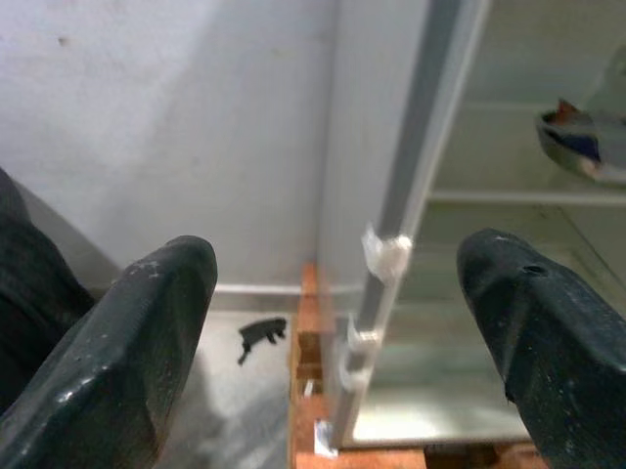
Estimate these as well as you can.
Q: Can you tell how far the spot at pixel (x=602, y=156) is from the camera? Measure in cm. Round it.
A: About 41 cm.
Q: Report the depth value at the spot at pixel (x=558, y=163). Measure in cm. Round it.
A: Roughly 44 cm from the viewpoint.
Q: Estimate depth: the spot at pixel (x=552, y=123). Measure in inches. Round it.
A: Estimated at 19 in.
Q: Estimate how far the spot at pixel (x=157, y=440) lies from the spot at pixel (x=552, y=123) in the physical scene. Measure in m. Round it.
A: Looks like 0.54 m.
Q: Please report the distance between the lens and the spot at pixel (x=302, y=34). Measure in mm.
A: The camera is 612 mm from the spot at pixel (x=302, y=34).
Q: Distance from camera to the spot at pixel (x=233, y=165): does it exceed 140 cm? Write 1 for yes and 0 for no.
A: 0
